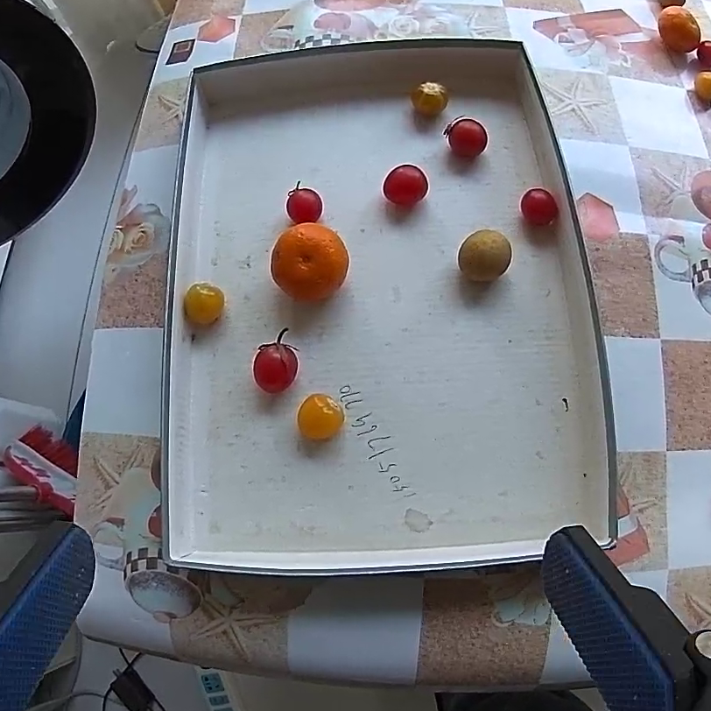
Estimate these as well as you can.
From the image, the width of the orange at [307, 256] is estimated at 3.8 cm.
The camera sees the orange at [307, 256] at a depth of 25.3 cm.
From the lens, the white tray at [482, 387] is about 25.9 cm away.
